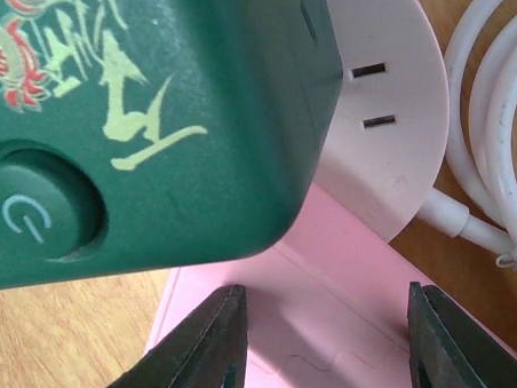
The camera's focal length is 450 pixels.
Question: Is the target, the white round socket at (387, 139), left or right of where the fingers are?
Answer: Right.

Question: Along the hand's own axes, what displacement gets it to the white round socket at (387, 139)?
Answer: Right by 0.6 inches, up by 1.0 inches and forward by 1.2 inches.

